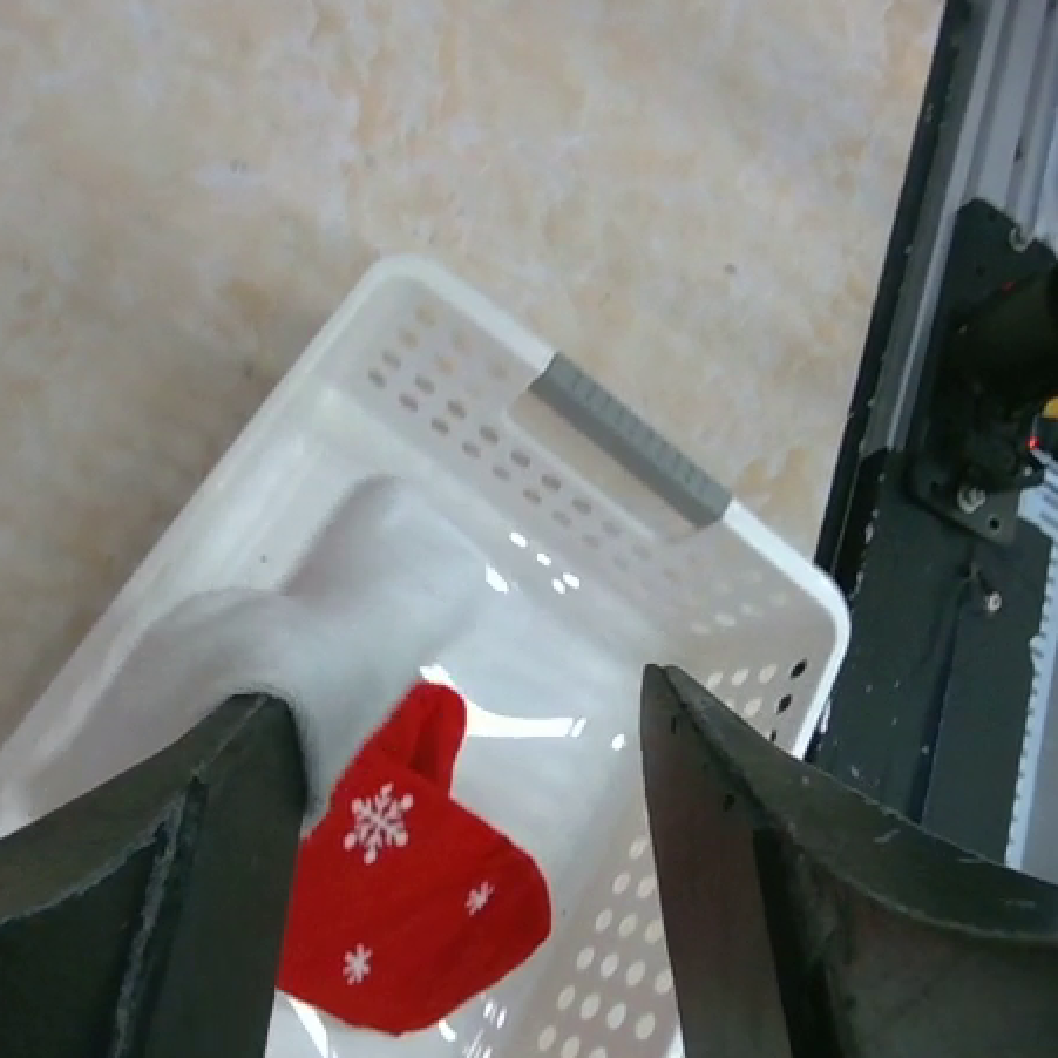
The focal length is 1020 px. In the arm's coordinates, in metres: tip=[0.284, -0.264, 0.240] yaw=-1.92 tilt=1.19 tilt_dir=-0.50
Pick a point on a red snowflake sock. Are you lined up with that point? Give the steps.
Red snowflake sock: pixel (418, 920)
Spot straight below the gripper: (248, 793)
Error right in the picture ≈ 0.053 m
Error up in the picture ≈ -0.041 m
Picture right, in the arm's axes = (cos(yaw), sin(yaw)) = (cos(-1.92), sin(-1.92)) = (-0.342, -0.940)
Picture up, in the arm's axes = (-sin(yaw), cos(yaw)) = (0.940, -0.342)
Move = error right × picture right + error up × picture up = 0.053 × (-0.342, -0.940) + (-0.041) × (0.940, -0.342) = (-0.057, -0.036) m
Goal = tip + move = (0.284, -0.264) + (-0.057, -0.036) = (0.227, -0.300) m
Distance to move = √((-0.057)² + (-0.036)²) = 0.067 m
Lined up (within 0.02 m)? 0.067 ≥ 0.02, so no
